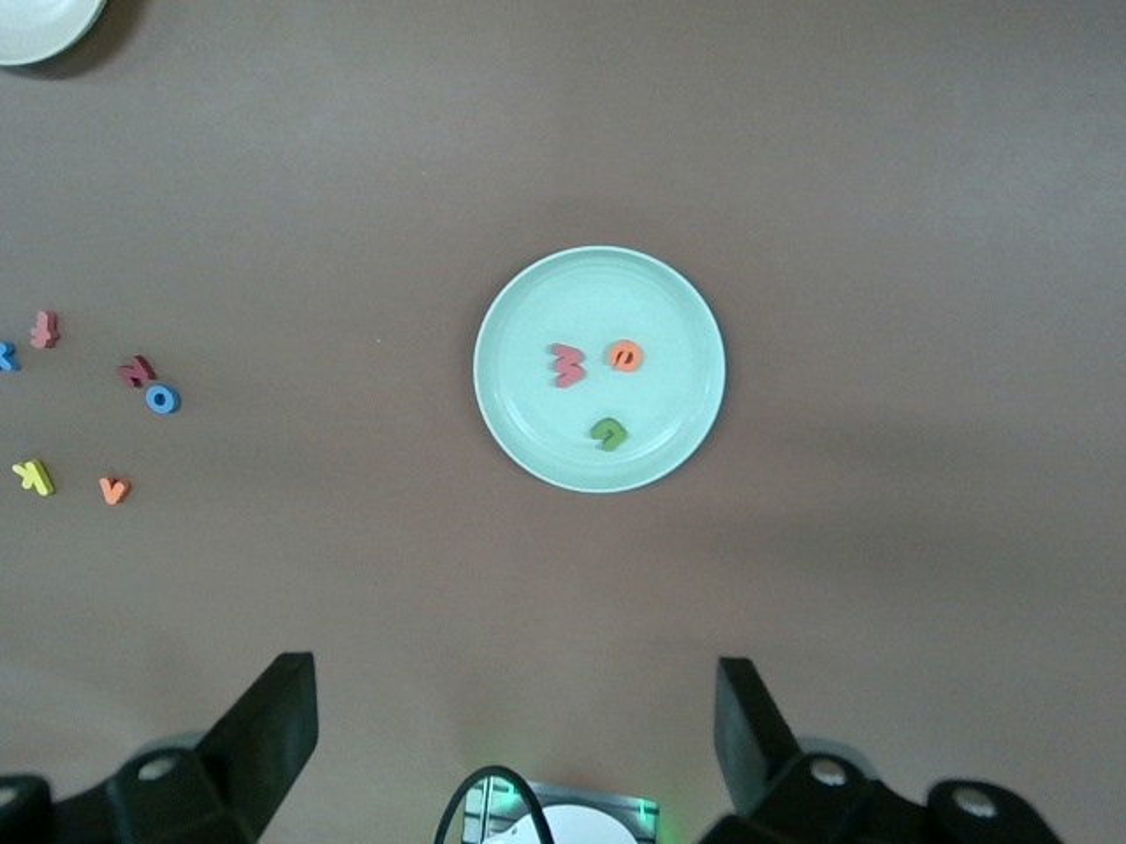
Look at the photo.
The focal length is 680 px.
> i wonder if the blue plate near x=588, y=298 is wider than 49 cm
No.
